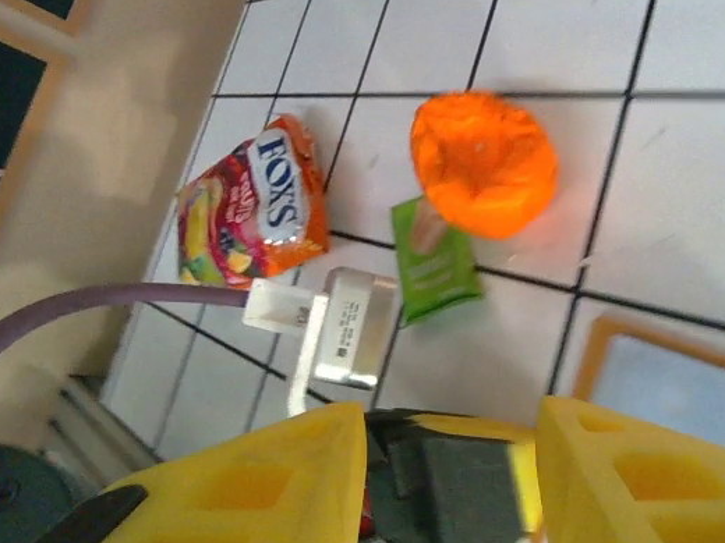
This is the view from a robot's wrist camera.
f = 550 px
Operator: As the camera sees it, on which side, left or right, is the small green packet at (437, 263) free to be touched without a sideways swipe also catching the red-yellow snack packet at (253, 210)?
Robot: right
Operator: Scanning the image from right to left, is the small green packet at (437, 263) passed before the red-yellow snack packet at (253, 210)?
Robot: yes
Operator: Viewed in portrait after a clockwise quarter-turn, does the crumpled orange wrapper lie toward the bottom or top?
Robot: bottom
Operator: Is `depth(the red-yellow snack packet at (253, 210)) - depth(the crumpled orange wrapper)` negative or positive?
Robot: positive
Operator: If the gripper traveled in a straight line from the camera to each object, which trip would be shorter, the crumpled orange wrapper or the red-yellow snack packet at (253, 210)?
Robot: the crumpled orange wrapper
